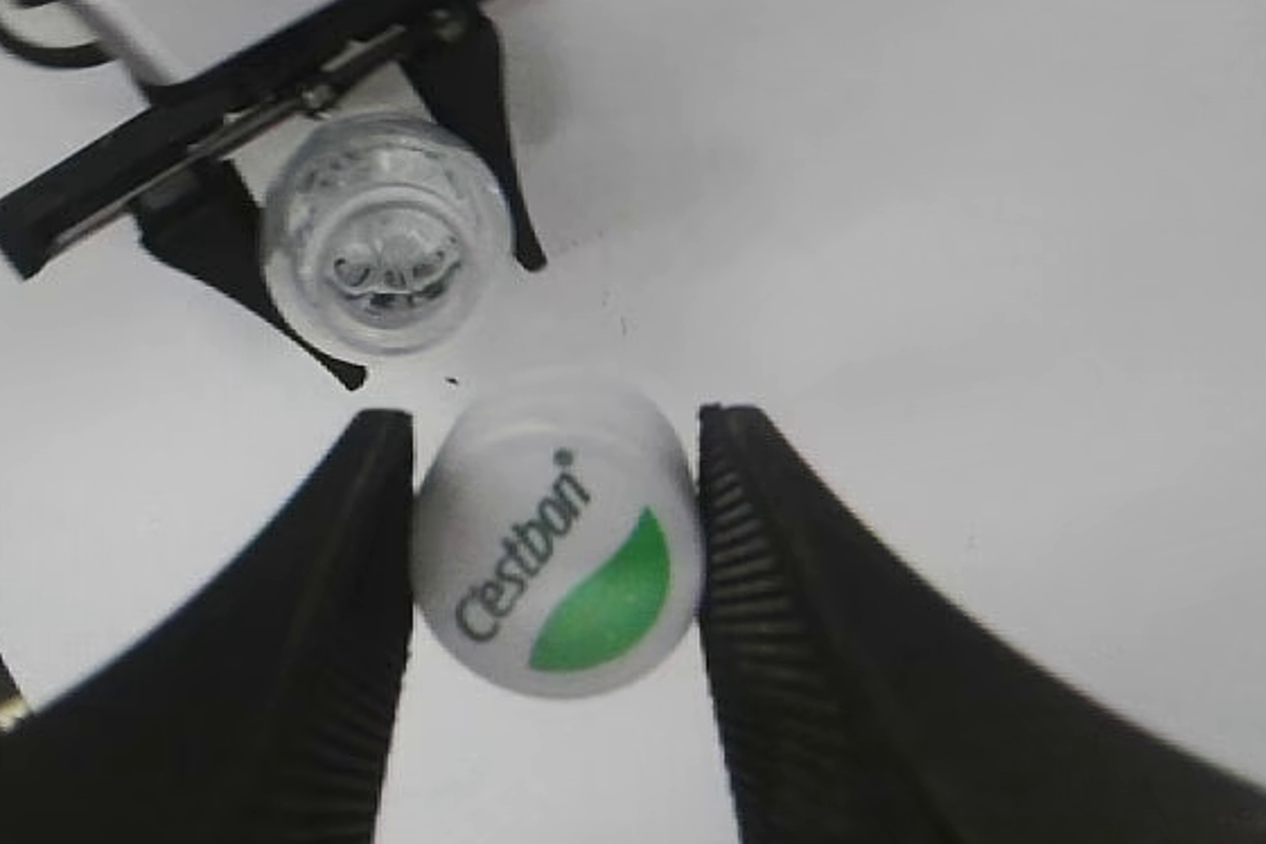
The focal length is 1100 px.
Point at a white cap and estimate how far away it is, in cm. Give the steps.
Pixel: (558, 533)
Edge pixels: (414, 535), (700, 535)
Size in the image = 700 - 414 = 286 px
Physical size: about 2.8 cm
Distance from the camera = focal length * physical size / size in the image = 1100 * 2.8 / 286 = 10.8 cm
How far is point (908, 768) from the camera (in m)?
0.061
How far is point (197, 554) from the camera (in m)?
0.360
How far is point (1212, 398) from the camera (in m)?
0.411
